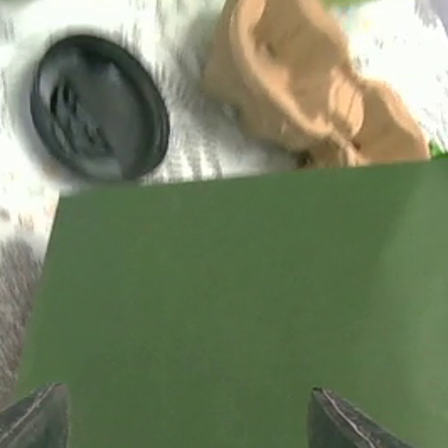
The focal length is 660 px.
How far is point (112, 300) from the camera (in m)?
0.273
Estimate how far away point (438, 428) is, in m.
0.212
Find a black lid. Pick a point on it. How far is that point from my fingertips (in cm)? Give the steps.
Where the fingertips would meet: at (187, 402), depth ~ 14.9 cm
Black lid: at (100, 115), depth ~ 38.9 cm
Forward = object depth - fingertip depth = 38.9 - 14.9 = 24.0 cm
Right of the fingertips ~ -5.4 cm
Down from the fingertips ~ -14.0 cm
Total distance = sqrt(forward**2 + right**2 + down**2) = sqrt(24.0**2 + (-5.4)**2 + (-14.0)**2) = 28.3 cm
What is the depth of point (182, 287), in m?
0.262
